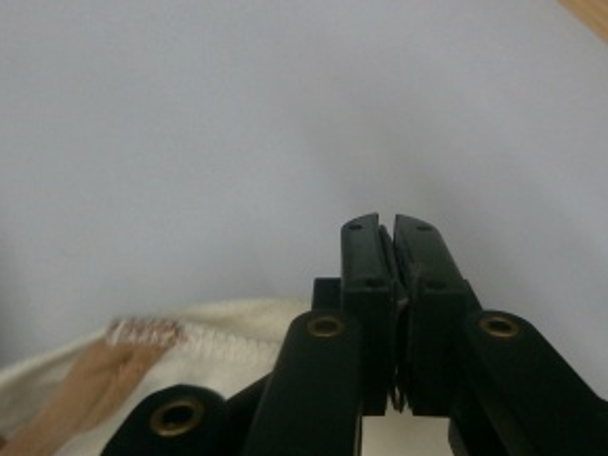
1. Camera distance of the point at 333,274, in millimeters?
174 millimeters
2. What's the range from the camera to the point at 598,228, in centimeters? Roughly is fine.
18 centimeters
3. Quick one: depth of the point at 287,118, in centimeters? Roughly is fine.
21 centimeters
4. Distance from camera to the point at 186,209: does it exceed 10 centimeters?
yep
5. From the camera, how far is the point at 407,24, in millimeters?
232 millimeters
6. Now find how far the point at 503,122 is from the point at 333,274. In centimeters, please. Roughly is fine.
11 centimeters
